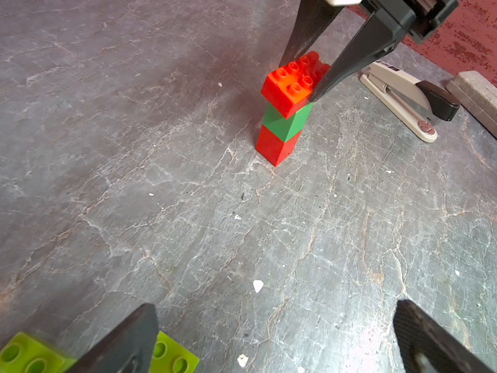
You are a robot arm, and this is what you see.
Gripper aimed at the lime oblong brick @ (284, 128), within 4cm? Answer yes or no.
yes

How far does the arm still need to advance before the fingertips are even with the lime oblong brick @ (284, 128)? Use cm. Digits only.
16.5

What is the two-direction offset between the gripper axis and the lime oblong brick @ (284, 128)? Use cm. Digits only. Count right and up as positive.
[0.8, 2.0]

